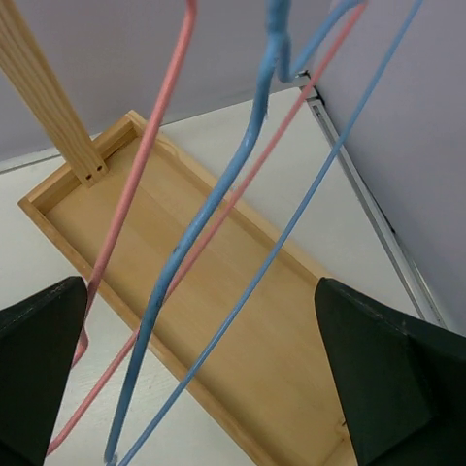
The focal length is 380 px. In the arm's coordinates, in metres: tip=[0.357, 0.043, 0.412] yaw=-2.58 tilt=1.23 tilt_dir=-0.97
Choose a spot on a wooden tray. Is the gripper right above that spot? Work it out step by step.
Wooden tray: pixel (265, 382)
Going straight down, the gripper lands at: (220, 349)
Offset right in the image ~ 0.060 m
Offset up in the image ~ -0.042 m
Image right, in the arm's axes = (cos(yaw), sin(yaw)) = (cos(-2.58), sin(-2.58)) = (-0.846, -0.533)
Image up, in the arm's axes = (-sin(yaw), cos(yaw)) = (0.533, -0.846)
Move = offset right * image right + offset up * image up = 0.060 * (-0.846, -0.533) + (-0.042) * (0.533, -0.846) = (-0.073, 0.004) m
Goal = tip + move = (0.357, 0.043) + (-0.073, 0.004) = (0.284, 0.047) m
Length of the move = sqrt((-0.073)**2 + 0.004**2) = 0.073 m
Lined up (within 0.02 m)? 0.073 >= 0.02, so no
